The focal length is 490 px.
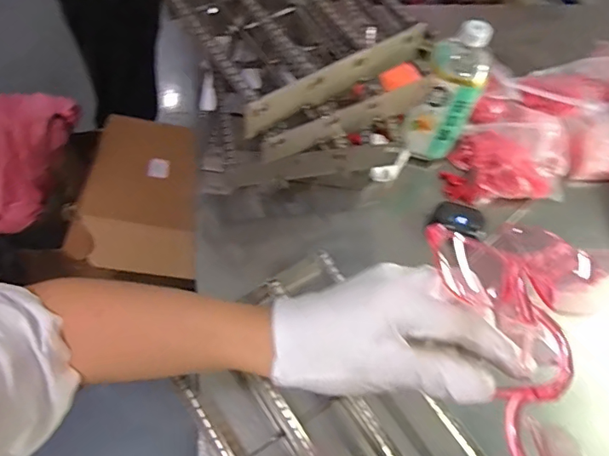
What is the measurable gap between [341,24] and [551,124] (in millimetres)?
374

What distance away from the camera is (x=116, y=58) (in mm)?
1010

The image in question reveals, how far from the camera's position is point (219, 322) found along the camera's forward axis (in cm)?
30.9

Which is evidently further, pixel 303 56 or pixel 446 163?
pixel 446 163

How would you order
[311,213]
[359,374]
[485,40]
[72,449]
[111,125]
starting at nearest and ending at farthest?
1. [359,374]
2. [485,40]
3. [311,213]
4. [111,125]
5. [72,449]

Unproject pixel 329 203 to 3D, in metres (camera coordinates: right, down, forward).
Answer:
(0.038, -0.039, 0.786)

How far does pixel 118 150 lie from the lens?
96.6 centimetres

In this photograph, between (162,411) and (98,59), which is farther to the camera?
(162,411)

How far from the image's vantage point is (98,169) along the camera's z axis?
943mm

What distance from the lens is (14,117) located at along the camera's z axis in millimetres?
819

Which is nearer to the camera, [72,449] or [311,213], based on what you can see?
[311,213]

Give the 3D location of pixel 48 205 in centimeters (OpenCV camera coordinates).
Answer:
(-48.2, -4.3, 89.3)

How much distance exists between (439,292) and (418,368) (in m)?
0.05

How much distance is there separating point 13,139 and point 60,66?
995 mm

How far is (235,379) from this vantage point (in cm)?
61.1

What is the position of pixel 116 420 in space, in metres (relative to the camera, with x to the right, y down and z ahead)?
(-0.468, 0.479, 1.188)

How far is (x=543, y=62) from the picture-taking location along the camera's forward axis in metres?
0.96

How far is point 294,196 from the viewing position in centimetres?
77.8

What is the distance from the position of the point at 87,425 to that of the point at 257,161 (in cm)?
91.2

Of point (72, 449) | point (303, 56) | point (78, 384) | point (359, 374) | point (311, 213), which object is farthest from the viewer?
point (72, 449)

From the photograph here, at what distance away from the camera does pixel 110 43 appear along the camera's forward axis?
966 mm

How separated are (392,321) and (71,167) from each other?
2.680 feet

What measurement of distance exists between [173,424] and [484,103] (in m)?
1.02
